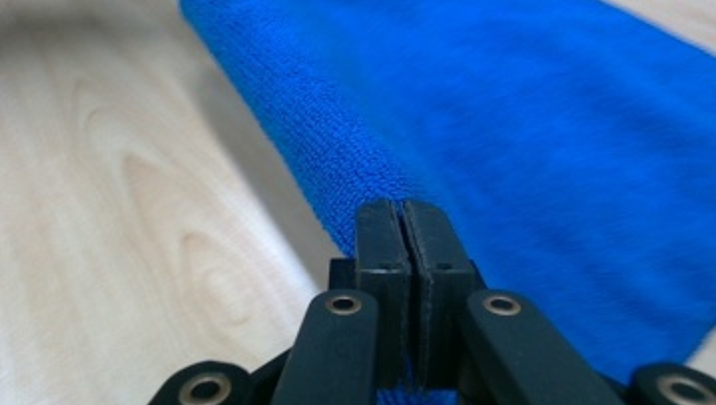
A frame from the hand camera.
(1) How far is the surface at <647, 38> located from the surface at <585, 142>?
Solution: 89 mm
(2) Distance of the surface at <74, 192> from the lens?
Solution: 185 mm
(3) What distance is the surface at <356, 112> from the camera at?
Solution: 162 mm
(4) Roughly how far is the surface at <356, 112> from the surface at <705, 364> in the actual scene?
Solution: 138 mm
